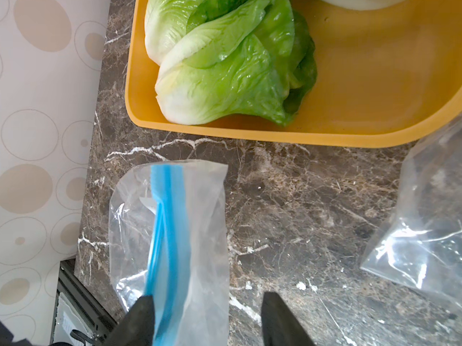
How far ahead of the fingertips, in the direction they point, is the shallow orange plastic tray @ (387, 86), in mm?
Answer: 156 mm
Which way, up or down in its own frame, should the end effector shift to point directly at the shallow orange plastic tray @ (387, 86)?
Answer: up
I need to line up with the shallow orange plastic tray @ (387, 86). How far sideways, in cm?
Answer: 15.4 cm right
